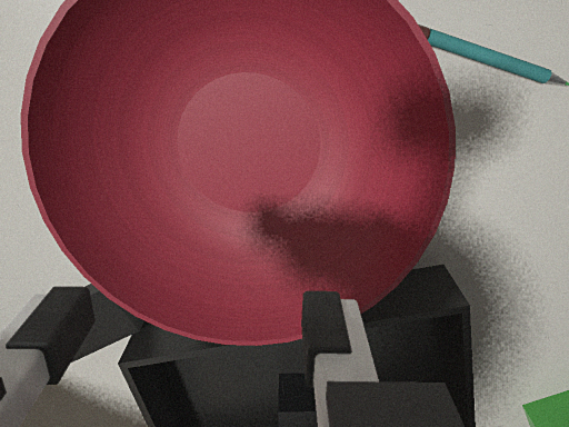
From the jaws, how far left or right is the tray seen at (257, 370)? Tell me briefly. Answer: It comes to 0.5 centimetres right.
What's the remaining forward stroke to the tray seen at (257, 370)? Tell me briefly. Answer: The tray seen at (257, 370) is 14.3 centimetres ahead.
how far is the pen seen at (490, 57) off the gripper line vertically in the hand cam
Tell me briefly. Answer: It's 5.1 centimetres up.
